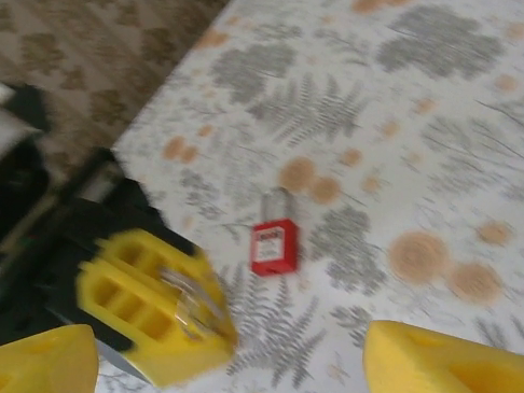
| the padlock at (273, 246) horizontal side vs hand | right |
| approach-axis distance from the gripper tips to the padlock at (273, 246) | 24 centimetres |
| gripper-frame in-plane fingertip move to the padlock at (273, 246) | right 4 centimetres, down 14 centimetres |
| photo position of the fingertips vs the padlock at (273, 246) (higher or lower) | lower |
